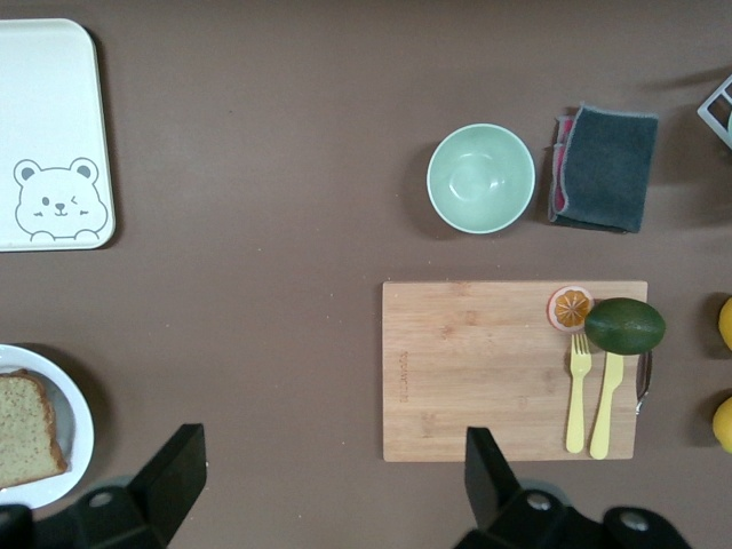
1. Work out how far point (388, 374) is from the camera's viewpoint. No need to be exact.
22 inches.
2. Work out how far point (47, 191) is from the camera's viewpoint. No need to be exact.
22 inches.
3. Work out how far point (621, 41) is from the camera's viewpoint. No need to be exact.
20 inches.
